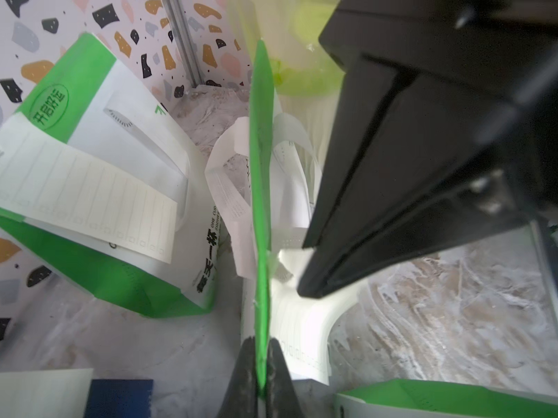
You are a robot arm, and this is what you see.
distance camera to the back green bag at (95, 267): 20.0 cm
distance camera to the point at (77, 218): 15.9 cm
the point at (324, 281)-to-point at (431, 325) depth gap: 22.8 cm
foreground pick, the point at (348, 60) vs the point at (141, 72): the point at (348, 60)
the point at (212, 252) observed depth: 31.3 cm
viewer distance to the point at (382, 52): 6.6 cm
